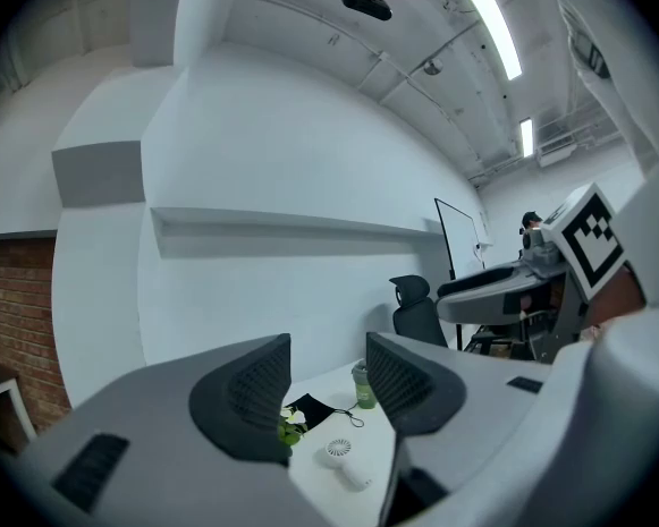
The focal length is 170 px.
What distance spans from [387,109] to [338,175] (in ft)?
5.355

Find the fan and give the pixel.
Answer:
(340,458)

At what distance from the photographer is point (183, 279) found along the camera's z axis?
559 millimetres

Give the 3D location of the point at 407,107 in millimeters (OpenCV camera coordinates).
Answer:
(979, -1920, 1520)

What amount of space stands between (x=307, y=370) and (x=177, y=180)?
97.0 cm

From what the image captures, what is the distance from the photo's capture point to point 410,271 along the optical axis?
4.225 feet

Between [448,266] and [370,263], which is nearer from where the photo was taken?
[370,263]

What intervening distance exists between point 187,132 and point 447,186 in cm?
268.3

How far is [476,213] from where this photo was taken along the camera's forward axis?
275.5 cm

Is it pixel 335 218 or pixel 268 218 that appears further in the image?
pixel 335 218

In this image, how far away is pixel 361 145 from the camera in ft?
3.441

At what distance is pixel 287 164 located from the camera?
70.9 cm

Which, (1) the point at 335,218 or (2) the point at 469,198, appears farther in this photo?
(2) the point at 469,198

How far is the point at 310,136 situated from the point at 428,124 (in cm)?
215.3

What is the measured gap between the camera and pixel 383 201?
1.029 meters

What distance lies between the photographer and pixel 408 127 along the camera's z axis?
5.674 feet

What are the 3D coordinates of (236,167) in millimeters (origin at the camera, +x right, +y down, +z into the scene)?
(-379, -387, 582)

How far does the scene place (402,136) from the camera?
1509 mm
